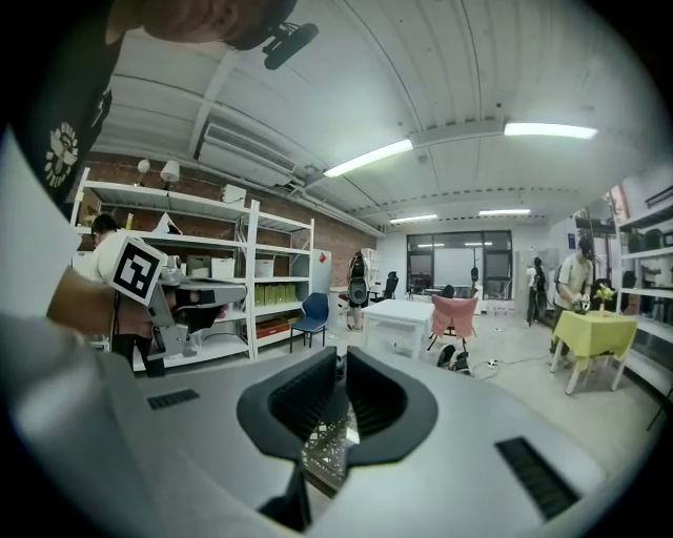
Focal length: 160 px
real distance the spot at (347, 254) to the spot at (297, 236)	1.7 meters
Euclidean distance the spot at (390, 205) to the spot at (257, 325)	3.8 meters
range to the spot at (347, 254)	4.4 meters
